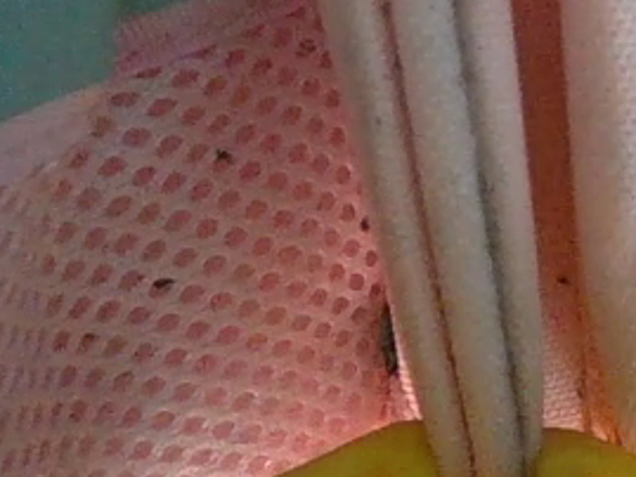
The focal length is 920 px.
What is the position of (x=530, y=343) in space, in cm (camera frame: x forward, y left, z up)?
(8.3, -1.9, -1.0)

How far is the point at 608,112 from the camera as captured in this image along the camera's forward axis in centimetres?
8.5

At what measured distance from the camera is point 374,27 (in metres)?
0.072

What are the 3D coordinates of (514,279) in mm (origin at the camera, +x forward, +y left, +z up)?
(81, -17, -4)

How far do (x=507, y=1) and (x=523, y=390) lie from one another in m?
0.035

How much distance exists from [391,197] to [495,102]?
1.2 centimetres

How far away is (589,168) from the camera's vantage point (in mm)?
88

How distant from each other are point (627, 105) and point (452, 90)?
0.071 feet

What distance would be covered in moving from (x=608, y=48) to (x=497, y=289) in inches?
0.98

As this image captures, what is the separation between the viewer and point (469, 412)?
8.4cm

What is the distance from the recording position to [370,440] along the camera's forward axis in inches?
3.45

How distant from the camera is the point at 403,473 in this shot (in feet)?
0.267

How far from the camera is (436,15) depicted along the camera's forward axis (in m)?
0.071

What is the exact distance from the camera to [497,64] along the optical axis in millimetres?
75

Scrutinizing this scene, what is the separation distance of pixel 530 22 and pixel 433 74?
1.7 centimetres

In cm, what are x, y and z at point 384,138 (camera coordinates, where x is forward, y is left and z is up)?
(7.6, -0.6, 0.8)

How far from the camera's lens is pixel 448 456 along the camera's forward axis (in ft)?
0.278
